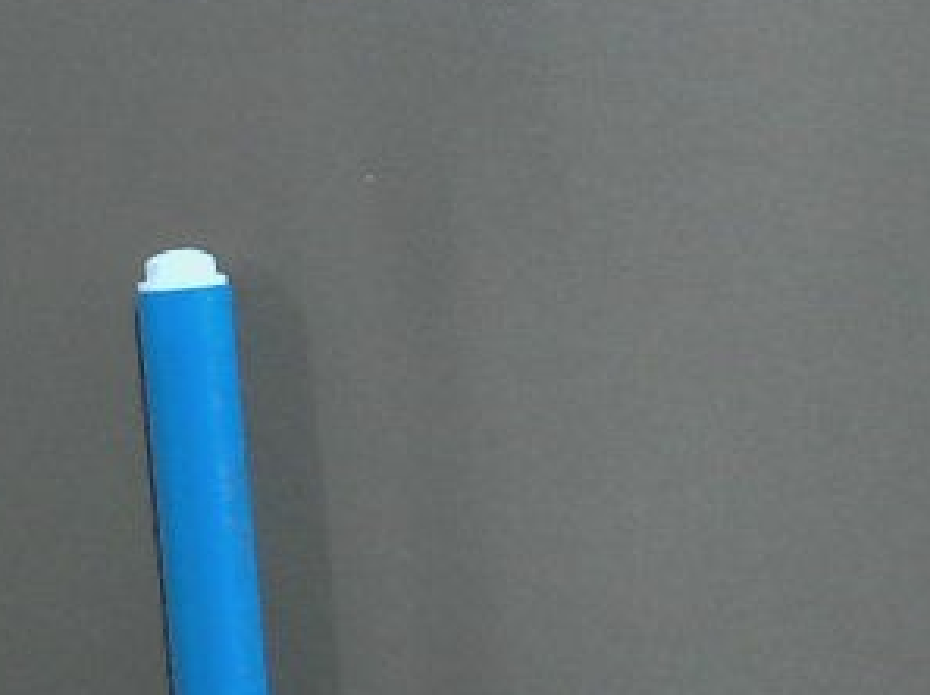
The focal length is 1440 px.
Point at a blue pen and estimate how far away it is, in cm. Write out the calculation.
Location: (183, 295)
Edges: (165, 583), (255, 574)
Size in pixels = √((255 - 165)² + (583 - 574)²) = 90 px
True size ≈ 1.5 cm
Depth = focal length · true size / size in pixels = 1440 · 1.5 / 90 = 24.0 cm
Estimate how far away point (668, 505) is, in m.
0.242
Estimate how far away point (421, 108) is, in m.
0.252
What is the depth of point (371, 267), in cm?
25.0
